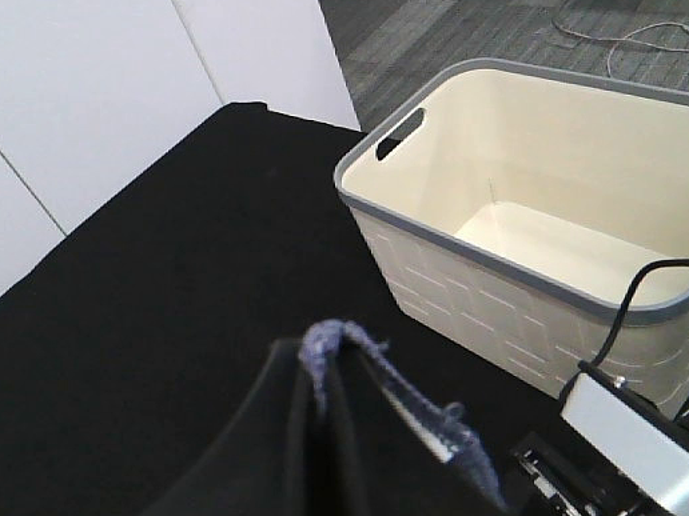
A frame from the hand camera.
Operator: Could you tell me how far apart the towel seen at [334, 336] and point [441, 59] really are? No need to be exact. If it isn't there, say skip.
Robot: About 208 centimeters.
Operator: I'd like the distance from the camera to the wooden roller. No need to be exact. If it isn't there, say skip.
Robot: skip
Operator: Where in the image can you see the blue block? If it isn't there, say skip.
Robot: skip
